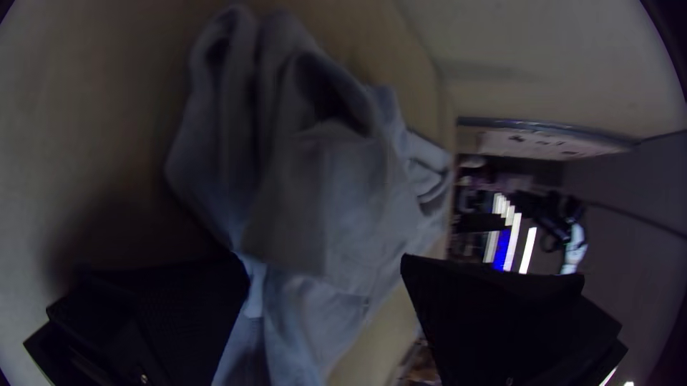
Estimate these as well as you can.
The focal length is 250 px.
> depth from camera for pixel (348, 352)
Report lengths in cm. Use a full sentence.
In this image, the depth of pixel (348, 352) is roughly 22.9 centimeters.
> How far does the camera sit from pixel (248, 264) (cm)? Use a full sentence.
The z-distance from the camera to pixel (248, 264) is 10.2 centimeters.
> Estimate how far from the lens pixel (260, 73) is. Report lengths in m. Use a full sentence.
The camera is separated from pixel (260, 73) by 0.093 meters.
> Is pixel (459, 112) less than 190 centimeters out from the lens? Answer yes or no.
yes
